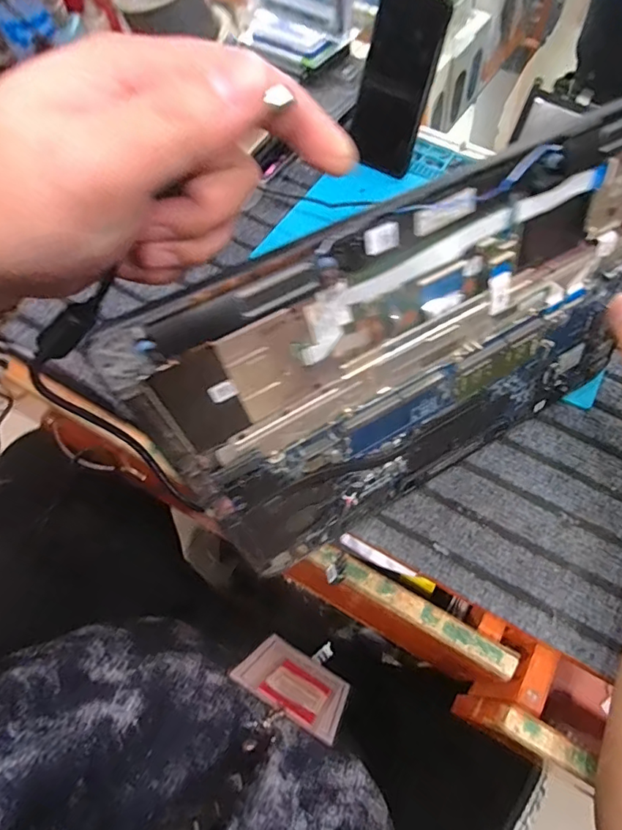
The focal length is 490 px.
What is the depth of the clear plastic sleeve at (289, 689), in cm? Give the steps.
Edge pixels: (230, 670), (334, 741)
True size ≈ 10.8 cm
Size in the image = √((334 − 230)² + (741 − 670)²) = 126 px
Distance from the camera = focal length × true size ÷ size in the image = 490 × 10.8 ÷ 126 = 42.0 cm
